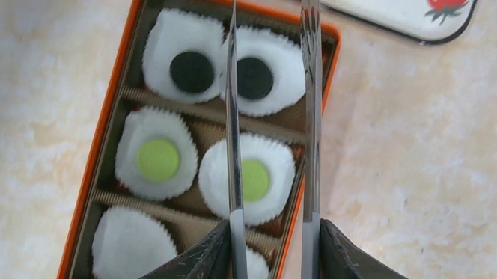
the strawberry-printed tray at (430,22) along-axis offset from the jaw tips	0.283 meters
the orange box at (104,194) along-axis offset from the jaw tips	0.112 meters
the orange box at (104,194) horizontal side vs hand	left
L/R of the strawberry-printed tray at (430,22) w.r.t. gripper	right
